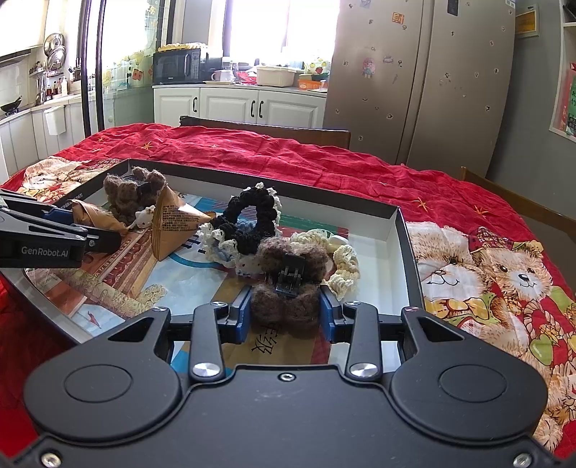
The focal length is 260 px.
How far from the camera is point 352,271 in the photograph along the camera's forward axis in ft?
0.605

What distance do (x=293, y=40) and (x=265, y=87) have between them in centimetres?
60.2

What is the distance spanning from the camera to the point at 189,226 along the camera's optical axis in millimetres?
203

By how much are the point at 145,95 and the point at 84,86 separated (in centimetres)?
65.8

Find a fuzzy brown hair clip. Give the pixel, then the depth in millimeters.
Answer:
(288, 288), 137 millimeters

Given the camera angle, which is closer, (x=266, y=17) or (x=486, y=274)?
(x=486, y=274)

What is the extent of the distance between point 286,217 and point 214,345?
7.87 inches

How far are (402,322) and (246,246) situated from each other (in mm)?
115

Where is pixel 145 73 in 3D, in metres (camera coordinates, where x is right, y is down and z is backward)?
(-1.144, -1.241, -1.699)

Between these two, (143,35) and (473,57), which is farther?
(143,35)

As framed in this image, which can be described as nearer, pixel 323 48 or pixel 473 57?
pixel 473 57

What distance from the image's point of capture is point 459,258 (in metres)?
0.244

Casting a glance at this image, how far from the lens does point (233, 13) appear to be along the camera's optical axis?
1.684m

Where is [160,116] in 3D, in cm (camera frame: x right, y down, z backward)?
(-99.6, -86.5, -182.7)

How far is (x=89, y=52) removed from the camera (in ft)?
3.571

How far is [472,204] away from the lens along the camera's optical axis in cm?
36.1

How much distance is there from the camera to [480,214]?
343 mm

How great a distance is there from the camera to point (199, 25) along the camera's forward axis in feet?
5.582
